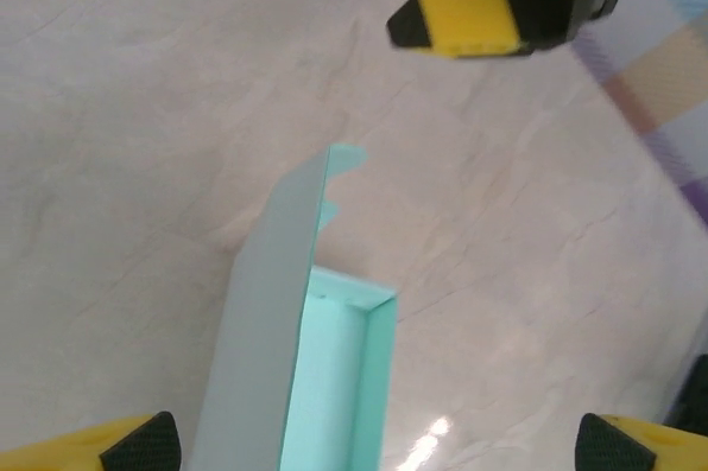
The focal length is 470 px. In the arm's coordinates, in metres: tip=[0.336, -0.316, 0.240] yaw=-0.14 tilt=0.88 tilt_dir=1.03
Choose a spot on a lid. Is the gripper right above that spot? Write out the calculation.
Lid: pixel (254, 433)
Where the gripper would land: (221, 430)
Offset right in the image ≈ -0.010 m, after correcting for the viewing angle (in raw pixels, the point is right of the landing spot)
Offset up in the image ≈ 0.001 m
Image right, in the arm's axes = (cos(yaw), sin(yaw)) = (cos(-0.14), sin(-0.14)) = (0.990, -0.140)
Image up, in the arm's axes = (-sin(yaw), cos(yaw)) = (0.140, 0.990)
Move = offset right * image right + offset up * image up = -0.010 * (0.990, -0.140) + 0.001 * (0.140, 0.990) = (-0.010, 0.002) m
New position = tip + move = (0.336, -0.316) + (-0.010, 0.002) = (0.326, -0.314) m
Distance to move = sqrt((-0.010)^2 + 0.002^2) = 0.010 m
Lined up (within 0.02 m)? 0.010 < 0.02, so yes
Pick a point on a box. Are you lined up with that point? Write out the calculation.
Box: pixel (297, 451)
Where the gripper would land: (221, 430)
Offset right in the image ≈ 0.048 m
Offset up in the image ≈ -0.012 m
Image right, in the arm's axes = (cos(yaw), sin(yaw)) = (cos(-0.14), sin(-0.14)) = (0.990, -0.140)
Image up, in the arm's axes = (-sin(yaw), cos(yaw)) = (0.140, 0.990)
Move = offset right * image right + offset up * image up = 0.048 * (0.990, -0.140) + (-0.012) * (0.140, 0.990) = (0.046, -0.019) m
New position = tip + move = (0.336, -0.316) + (0.046, -0.019) = (0.382, -0.335) m
Distance to move = sqrt(0.046^2 + (-0.019)^2) = 0.050 m
Lined up (within 0.02 m)? 0.050 >= 0.02, so no
